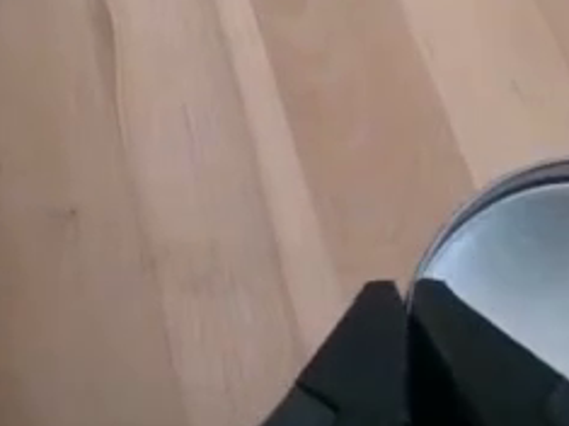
Of the pair the spot at pixel (x=555, y=102) and the spot at pixel (x=194, y=320), the one farther out is the spot at pixel (x=555, y=102).
The distance from the camera to the spot at pixel (x=49, y=405) is 7.5 in.
The spot at pixel (x=54, y=364) lies at roughly 7.7 in from the camera.
Weighing the spot at pixel (x=424, y=289) against the spot at pixel (x=13, y=250) for camera distance, the nearer is the spot at pixel (x=424, y=289).
In camera coordinates, the spot at pixel (x=197, y=318) has a depth of 8.0 in.
The segment joining the spot at pixel (x=49, y=405) and the spot at pixel (x=13, y=250) has a length of 1.6 in.
